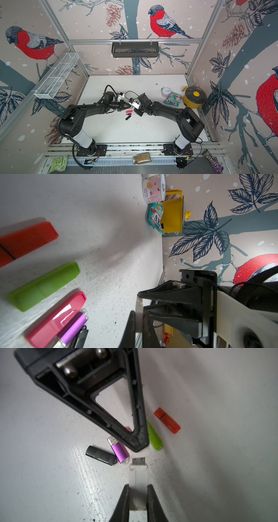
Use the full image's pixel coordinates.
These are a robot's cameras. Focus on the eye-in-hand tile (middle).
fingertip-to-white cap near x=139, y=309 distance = 6 mm
